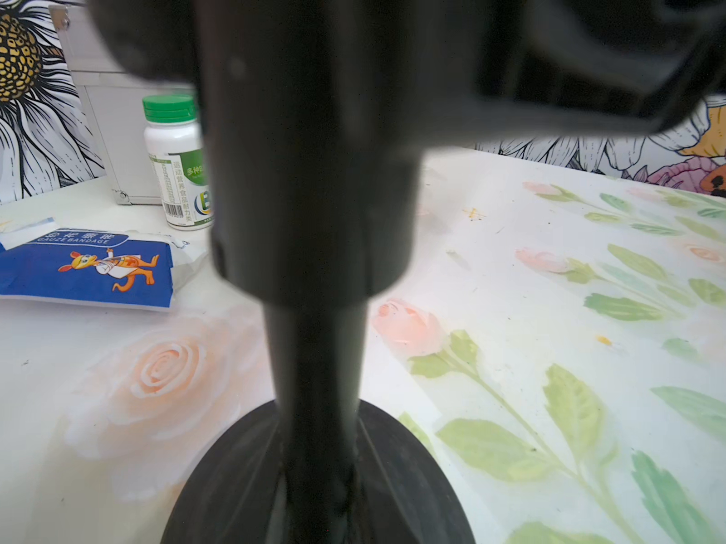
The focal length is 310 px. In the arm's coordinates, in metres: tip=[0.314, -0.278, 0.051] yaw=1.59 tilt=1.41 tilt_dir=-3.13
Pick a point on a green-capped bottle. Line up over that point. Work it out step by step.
Green-capped bottle: at (173, 159)
Spot straight below the gripper: (317, 507)
Gap right in the picture ≈ -0.129 m
Gap up in the picture ≈ 0.215 m
Picture right, in the arm's axes = (cos(yaw), sin(yaw)) = (cos(1.59), sin(1.59)) = (-0.019, 1.000)
Picture up, in the arm's axes = (-sin(yaw), cos(yaw)) = (-1.000, -0.019)
Move = gap right × picture right + gap up × picture up = -0.129 × (-0.019, 1.000) + 0.215 × (-1.000, -0.019) = (-0.213, -0.133) m
New position = tip + move = (0.314, -0.278) + (-0.213, -0.133) = (0.101, -0.411) m
Distance to move = √((-0.213)² + (-0.133)²) = 0.251 m
Lined up before moving (within 0.02 m)? 0.251 ≥ 0.02, so no
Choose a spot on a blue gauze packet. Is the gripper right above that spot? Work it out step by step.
Blue gauze packet: at (52, 270)
Spot straight below the gripper: (317, 507)
Gap right in the picture ≈ -0.172 m
Gap up in the picture ≈ 0.107 m
Picture right, in the arm's axes = (cos(yaw), sin(yaw)) = (cos(1.59), sin(1.59)) = (-0.019, 1.000)
Picture up, in the arm's axes = (-sin(yaw), cos(yaw)) = (-1.000, -0.019)
Move = gap right × picture right + gap up × picture up = -0.172 × (-0.019, 1.000) + 0.107 × (-1.000, -0.019) = (-0.104, -0.174) m
New position = tip + move = (0.314, -0.278) + (-0.104, -0.174) = (0.210, -0.452) m
Distance to move = √((-0.104)² + (-0.174)²) = 0.203 m
Lined up (within 0.02 m)? 0.203 ≥ 0.02, so no
